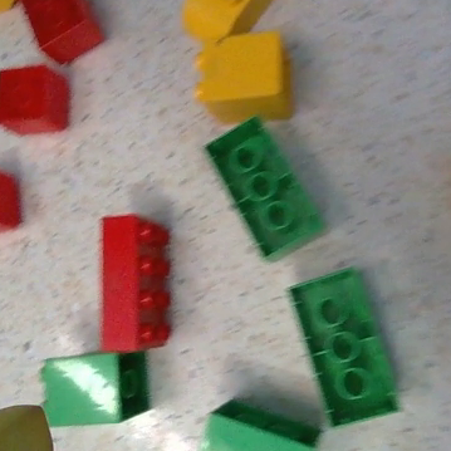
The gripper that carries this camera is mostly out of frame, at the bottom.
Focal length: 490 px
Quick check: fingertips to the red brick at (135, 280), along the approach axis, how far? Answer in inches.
5.0 in
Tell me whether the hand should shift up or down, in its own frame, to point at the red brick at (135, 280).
Down
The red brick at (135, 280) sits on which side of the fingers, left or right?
Left
